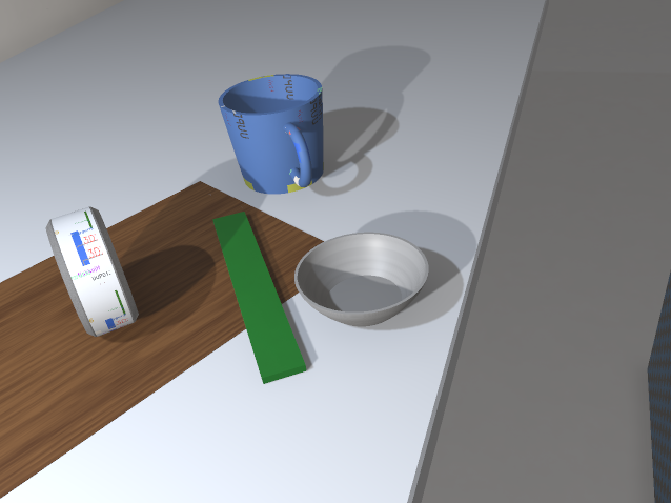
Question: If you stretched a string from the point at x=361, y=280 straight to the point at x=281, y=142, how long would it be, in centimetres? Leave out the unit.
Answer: 16

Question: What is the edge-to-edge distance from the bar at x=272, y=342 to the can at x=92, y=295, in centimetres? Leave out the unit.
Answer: 7

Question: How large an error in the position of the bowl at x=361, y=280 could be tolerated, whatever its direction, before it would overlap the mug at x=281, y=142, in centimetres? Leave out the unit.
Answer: 8

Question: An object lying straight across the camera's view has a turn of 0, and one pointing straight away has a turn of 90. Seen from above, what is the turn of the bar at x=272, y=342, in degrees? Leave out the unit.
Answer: 72

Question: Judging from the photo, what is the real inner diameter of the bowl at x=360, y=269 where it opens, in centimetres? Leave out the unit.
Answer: 9

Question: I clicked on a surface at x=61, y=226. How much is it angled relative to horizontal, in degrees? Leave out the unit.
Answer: 4

